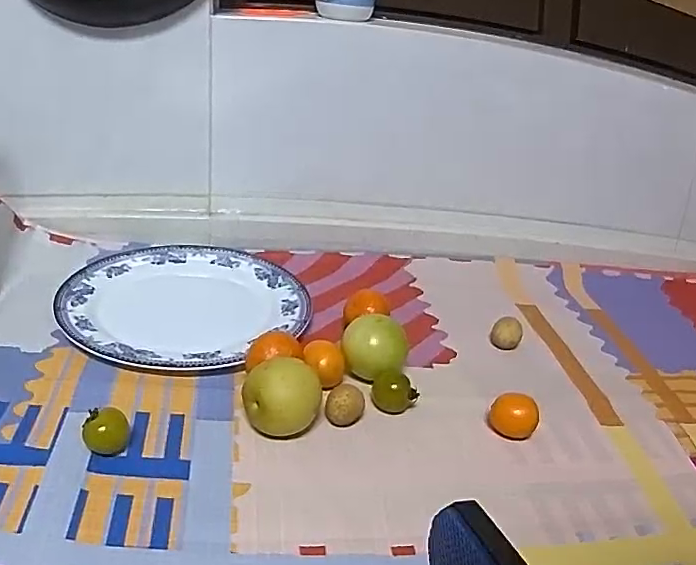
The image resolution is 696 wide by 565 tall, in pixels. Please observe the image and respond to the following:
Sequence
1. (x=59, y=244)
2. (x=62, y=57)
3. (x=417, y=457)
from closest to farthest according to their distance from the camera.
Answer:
1. (x=417, y=457)
2. (x=62, y=57)
3. (x=59, y=244)

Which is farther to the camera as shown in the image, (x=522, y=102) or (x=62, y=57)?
(x=522, y=102)

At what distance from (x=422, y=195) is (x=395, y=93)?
0.112 meters

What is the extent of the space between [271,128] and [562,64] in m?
0.321

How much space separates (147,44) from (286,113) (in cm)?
15.0

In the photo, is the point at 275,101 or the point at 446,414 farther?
the point at 275,101

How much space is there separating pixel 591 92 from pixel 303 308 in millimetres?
404

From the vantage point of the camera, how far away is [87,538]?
0.912ft

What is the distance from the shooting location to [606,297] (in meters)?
0.656

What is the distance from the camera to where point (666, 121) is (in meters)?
0.650

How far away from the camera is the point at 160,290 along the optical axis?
0.539 m

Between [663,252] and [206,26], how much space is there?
597 millimetres

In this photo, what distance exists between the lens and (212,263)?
58.7cm

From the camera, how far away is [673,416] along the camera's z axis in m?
0.468

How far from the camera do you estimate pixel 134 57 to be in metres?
0.538

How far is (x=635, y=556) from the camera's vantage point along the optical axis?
1.056 ft

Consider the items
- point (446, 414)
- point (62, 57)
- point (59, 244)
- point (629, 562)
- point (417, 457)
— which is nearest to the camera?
point (629, 562)

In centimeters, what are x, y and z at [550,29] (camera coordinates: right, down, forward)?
(25.2, -29.0, 65.3)

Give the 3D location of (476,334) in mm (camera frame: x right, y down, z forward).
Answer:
(117, 44, 547)

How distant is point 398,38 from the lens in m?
0.572

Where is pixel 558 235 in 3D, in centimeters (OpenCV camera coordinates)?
(24.7, -5.6, 68.4)

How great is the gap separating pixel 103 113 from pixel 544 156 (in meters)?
0.465

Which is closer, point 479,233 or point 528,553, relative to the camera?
point 528,553
